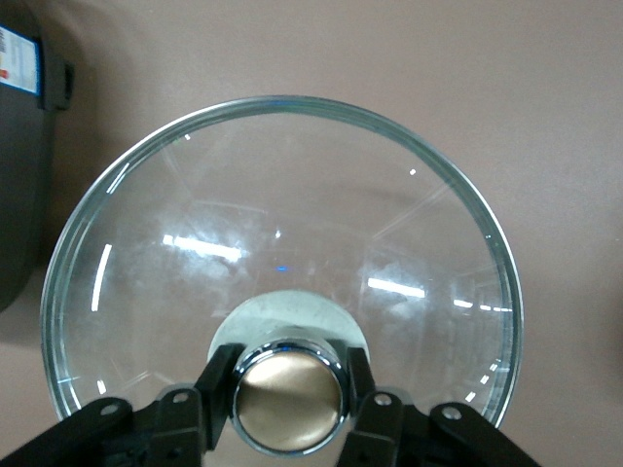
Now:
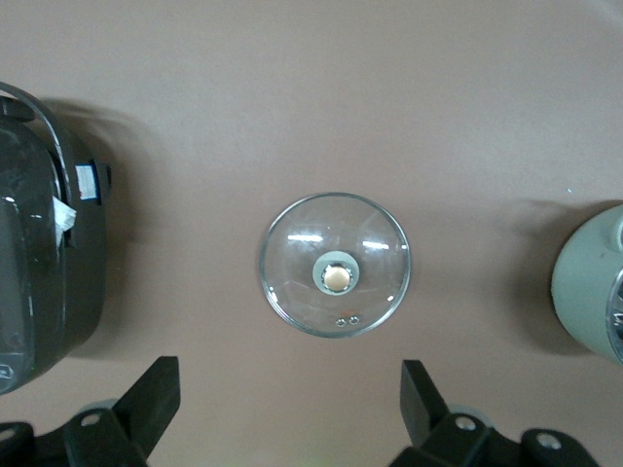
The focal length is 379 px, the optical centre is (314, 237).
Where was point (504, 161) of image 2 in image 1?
out of view
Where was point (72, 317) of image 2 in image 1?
out of view
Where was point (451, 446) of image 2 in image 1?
on the gripper
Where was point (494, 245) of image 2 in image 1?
[606, 251]
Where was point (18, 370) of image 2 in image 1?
out of view
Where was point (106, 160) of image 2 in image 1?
[69, 57]
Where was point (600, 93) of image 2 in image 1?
out of view
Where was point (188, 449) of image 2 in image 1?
out of view
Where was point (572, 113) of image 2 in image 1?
out of view
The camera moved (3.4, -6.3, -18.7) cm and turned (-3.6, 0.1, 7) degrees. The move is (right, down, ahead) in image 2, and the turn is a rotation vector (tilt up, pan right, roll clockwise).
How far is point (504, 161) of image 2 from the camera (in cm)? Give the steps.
Match in image 1: out of view, so can't triangulate
Estimated depth ≈ 57.9 cm
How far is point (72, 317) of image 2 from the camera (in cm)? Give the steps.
Match in image 1: out of view, so can't triangulate
Estimated depth ≈ 49.3 cm
